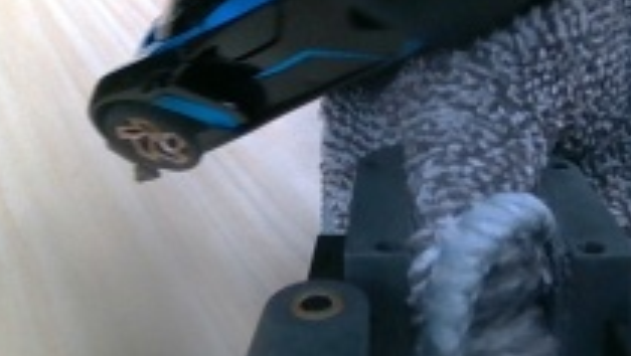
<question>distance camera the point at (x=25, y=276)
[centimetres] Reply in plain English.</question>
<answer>The camera sees the point at (x=25, y=276) at a depth of 25.3 cm.</answer>
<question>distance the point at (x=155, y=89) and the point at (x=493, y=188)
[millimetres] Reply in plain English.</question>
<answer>From the point at (x=155, y=89) to the point at (x=493, y=188) it is 76 mm.</answer>
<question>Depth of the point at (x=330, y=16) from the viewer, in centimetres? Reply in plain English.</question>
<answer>The point at (x=330, y=16) has a depth from the camera of 10.5 cm.</answer>
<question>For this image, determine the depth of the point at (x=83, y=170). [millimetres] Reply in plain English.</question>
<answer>The camera sees the point at (x=83, y=170) at a depth of 276 mm.</answer>
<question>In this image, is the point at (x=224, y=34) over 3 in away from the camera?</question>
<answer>Yes</answer>
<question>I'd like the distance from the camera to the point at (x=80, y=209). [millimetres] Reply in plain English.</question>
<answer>Seen from the camera, the point at (x=80, y=209) lies at a depth of 265 mm.</answer>
